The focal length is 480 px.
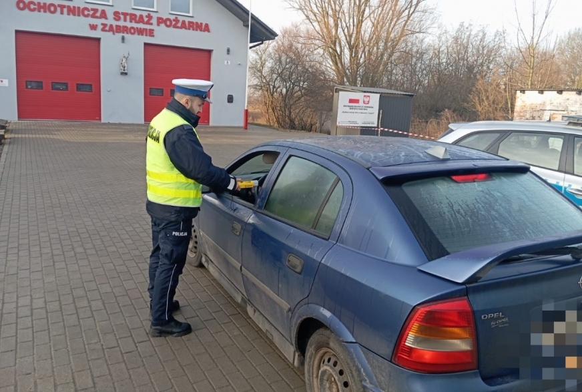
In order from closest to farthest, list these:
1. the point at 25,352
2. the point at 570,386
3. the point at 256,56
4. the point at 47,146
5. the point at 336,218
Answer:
the point at 570,386
the point at 336,218
the point at 25,352
the point at 47,146
the point at 256,56

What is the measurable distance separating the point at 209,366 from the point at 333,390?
3.80 ft

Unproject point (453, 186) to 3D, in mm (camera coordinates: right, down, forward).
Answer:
(913, -53, 2678)

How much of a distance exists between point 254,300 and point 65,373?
4.56 ft

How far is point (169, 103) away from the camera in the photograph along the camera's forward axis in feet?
12.4

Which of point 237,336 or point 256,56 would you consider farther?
point 256,56

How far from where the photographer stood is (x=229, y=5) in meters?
25.3

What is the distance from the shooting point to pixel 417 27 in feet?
109

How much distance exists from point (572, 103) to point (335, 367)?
1971cm

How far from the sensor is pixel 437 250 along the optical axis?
90.1 inches

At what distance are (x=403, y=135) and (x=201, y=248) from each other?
13985 mm

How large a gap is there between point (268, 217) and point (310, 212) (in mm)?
475

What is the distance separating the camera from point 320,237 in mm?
2814

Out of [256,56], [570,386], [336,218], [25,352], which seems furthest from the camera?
[256,56]

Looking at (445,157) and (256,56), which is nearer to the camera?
(445,157)

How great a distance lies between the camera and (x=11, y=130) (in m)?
18.8

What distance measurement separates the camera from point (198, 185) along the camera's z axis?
374 centimetres

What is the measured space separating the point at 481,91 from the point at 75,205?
2253 cm

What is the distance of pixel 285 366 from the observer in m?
3.48

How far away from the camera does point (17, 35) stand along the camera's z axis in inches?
858

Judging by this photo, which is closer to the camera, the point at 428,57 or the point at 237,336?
the point at 237,336

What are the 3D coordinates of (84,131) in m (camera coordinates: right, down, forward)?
(-8.71, -2.70, 20.08)

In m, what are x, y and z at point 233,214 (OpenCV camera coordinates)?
(-0.48, 0.15, 3.93)
